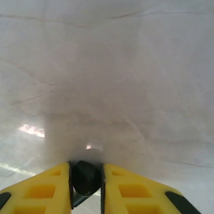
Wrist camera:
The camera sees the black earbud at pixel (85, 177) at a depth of 8.6cm.
